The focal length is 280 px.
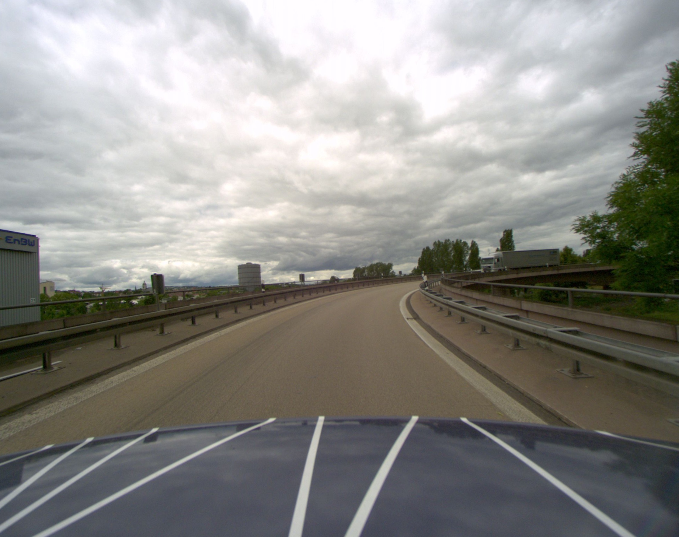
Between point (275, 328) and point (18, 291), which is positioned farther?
point (18, 291)

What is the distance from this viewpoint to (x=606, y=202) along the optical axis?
632cm

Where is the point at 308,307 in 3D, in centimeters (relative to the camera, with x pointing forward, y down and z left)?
(1405, 199, 167)

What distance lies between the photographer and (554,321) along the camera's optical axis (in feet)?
17.8

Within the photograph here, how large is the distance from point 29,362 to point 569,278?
68.7 metres

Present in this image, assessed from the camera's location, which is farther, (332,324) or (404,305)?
(404,305)

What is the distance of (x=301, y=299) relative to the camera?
1732 centimetres

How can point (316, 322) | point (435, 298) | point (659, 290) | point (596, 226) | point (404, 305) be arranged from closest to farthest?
point (659, 290)
point (596, 226)
point (316, 322)
point (435, 298)
point (404, 305)

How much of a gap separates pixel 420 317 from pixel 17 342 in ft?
32.8

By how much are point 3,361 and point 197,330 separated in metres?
4.69

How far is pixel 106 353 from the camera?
5.52 m

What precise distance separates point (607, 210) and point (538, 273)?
156ft

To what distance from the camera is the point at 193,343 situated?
259 inches

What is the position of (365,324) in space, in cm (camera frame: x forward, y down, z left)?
(893, 180, -79)

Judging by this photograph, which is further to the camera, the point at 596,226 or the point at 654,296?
the point at 596,226

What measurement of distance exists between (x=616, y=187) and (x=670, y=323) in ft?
155

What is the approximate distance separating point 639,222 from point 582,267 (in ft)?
188

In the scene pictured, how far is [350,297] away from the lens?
1880cm

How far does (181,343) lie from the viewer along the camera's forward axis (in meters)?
6.33

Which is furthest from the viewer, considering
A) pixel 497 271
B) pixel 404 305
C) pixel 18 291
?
pixel 497 271

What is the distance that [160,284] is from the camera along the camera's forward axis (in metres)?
6.45

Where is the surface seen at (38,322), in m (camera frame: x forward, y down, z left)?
(29.10, 6.14, 34.47)

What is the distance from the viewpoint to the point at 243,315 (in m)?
10.9
